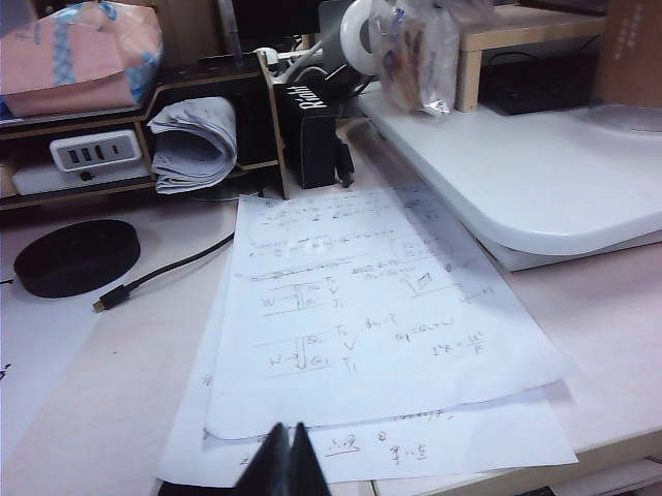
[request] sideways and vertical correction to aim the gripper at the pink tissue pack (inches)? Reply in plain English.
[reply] Shift 8.4 inches to the left and 0.3 inches up.
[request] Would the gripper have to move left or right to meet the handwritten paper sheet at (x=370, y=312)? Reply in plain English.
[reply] My answer: right.
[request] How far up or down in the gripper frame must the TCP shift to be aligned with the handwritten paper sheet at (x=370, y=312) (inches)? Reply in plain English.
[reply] The up/down move of the end effector in its own frame that lines it up with the handwritten paper sheet at (x=370, y=312) is 5.3 inches down.
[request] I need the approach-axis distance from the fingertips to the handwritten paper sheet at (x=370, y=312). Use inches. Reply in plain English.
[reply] 8.0 inches in the pointing direction.
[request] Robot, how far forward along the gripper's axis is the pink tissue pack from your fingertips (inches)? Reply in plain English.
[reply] Roughly 14.5 inches ahead of the tips.
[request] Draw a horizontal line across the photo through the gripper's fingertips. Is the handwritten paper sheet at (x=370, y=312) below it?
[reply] No.
